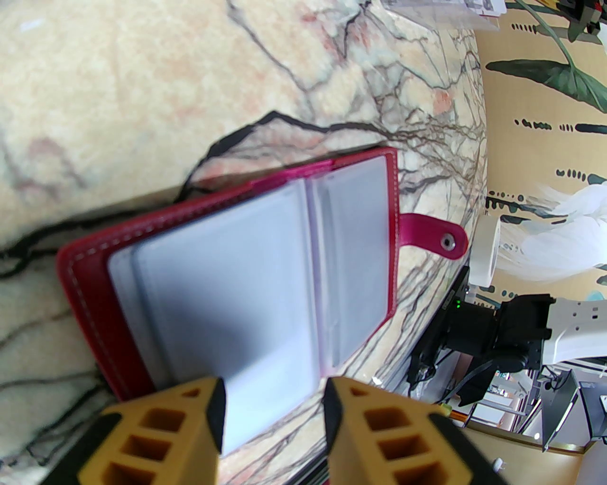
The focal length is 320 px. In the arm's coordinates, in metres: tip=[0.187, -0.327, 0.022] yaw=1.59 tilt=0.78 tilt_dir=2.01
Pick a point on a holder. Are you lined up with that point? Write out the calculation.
Holder: pixel (90, 294)
Spot straight below the gripper: (243, 368)
Error right in the picture: about -0.043 m
Error up in the picture: about 0.037 m
Picture right, in the arm's axes = (cos(yaw), sin(yaw)) = (cos(1.59), sin(1.59)) = (-0.019, 1.000)
Picture up, in the arm's axes = (-sin(yaw), cos(yaw)) = (-1.000, -0.019)
Move = error right * picture right + error up * picture up = -0.043 * (-0.019, 1.000) + 0.037 * (-1.000, -0.019) = (-0.036, -0.044) m
Goal = tip + move = (0.187, -0.327) + (-0.036, -0.044) = (0.151, -0.371) m
Length of the move = sqrt((-0.036)^2 + (-0.044)^2) = 0.057 m
Lined up (within 0.02 m)? 0.057 >= 0.02, so no
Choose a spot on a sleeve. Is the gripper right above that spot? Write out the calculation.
Sleeve: pixel (227, 294)
Spot straight below the gripper: (243, 368)
Error right in the picture: about -0.005 m
Error up in the picture: about 0.028 m
Picture right, in the arm's axes = (cos(yaw), sin(yaw)) = (cos(1.59), sin(1.59)) = (-0.019, 1.000)
Picture up, in the arm's axes = (-sin(yaw), cos(yaw)) = (-1.000, -0.019)
Move = error right * picture right + error up * picture up = -0.005 * (-0.019, 1.000) + 0.028 * (-1.000, -0.019) = (-0.028, -0.006) m
Goal = tip + move = (0.187, -0.327) + (-0.028, -0.006) = (0.159, -0.333) m
Length of the move = sqrt((-0.028)^2 + (-0.006)^2) = 0.029 m
Lined up (within 0.02 m)? 0.029 >= 0.02, so no
